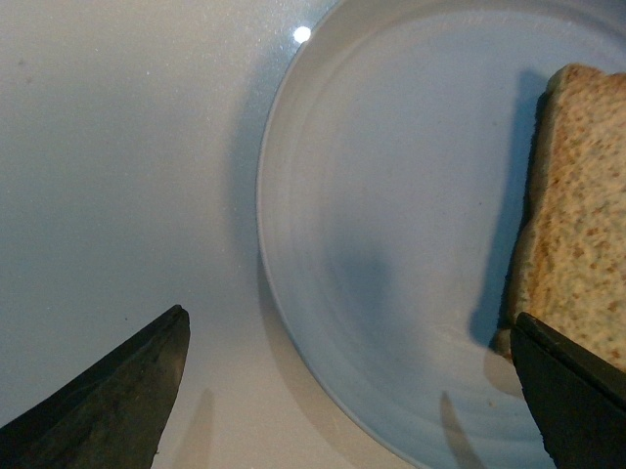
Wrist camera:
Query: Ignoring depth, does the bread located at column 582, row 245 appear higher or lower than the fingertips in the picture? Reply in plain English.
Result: The bread located at column 582, row 245 is higher in the picture.
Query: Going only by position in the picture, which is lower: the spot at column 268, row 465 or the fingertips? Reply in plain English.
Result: In the picture, the spot at column 268, row 465 appears lower than the fingertips.
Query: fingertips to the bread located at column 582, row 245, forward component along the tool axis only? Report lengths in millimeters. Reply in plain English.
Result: Projected onto the approach axis, the distance from the fingertips to the bread located at column 582, row 245 comes to 34 millimeters.
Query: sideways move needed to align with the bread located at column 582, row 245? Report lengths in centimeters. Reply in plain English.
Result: The left/right displacement of the bread located at column 582, row 245 relative to the tool tip is 8.2 centimeters to the right.
